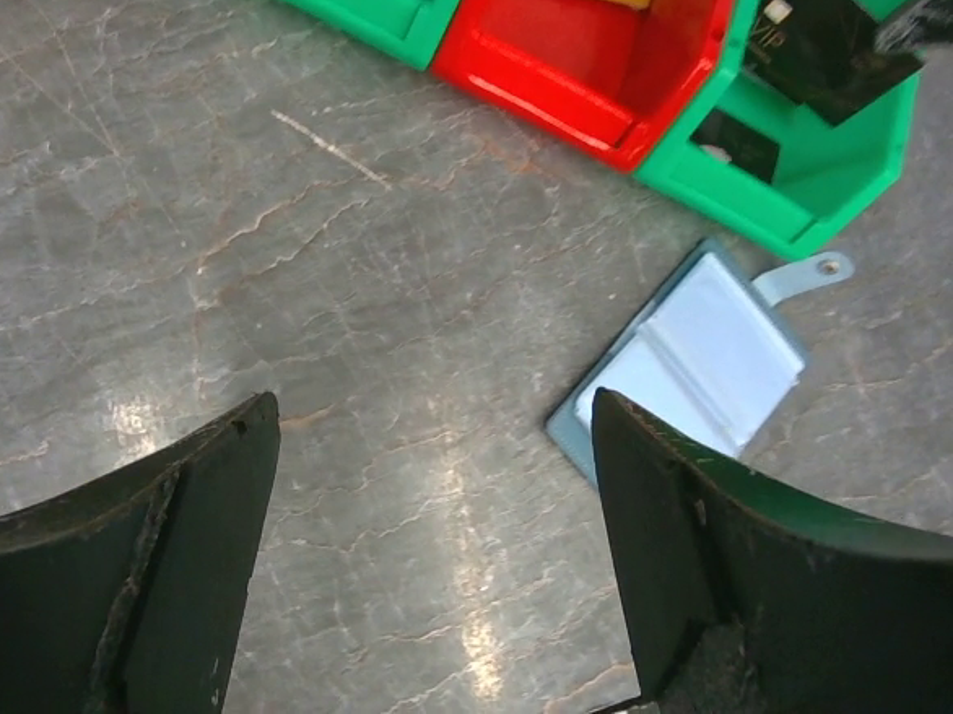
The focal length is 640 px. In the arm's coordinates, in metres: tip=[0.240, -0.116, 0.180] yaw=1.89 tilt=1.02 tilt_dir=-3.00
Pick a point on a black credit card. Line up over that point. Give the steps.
Black credit card: at (818, 41)
Where the gripper would land: (338, 407)
Error right in the picture ≈ 0.242 m
Error up in the picture ≈ 0.194 m
Picture right, in the arm's axes = (cos(yaw), sin(yaw)) = (cos(1.89), sin(1.89)) = (-0.314, 0.949)
Picture up, in the arm's axes = (-sin(yaw), cos(yaw)) = (-0.949, -0.314)
Move = error right · picture right + error up · picture up = 0.242 · (-0.314, 0.949) + 0.194 · (-0.949, -0.314) = (-0.260, 0.169) m
Goal = tip + move = (0.240, -0.116) + (-0.260, 0.169) = (-0.020, 0.053) m
Distance to move = √((-0.260)² + 0.169²) = 0.310 m
Lined up before moving (within 0.02 m)? 0.310 ≥ 0.02, so no
